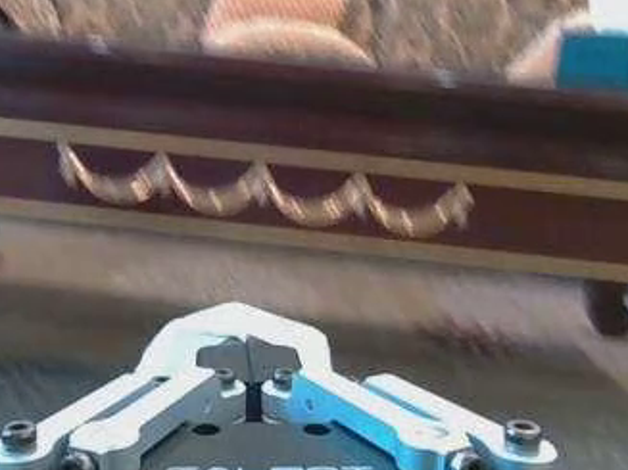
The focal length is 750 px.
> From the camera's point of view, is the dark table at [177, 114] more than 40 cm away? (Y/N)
Y
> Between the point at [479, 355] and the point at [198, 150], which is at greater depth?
The point at [479, 355] is further away.
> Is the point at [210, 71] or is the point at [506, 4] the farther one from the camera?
The point at [506, 4], it's more distant.
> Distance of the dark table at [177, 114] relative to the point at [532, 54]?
My estimate is 182.1 cm.
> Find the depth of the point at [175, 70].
That's 77.9 cm.
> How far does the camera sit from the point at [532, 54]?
Around 238.6 cm.
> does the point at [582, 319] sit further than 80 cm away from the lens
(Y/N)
Y
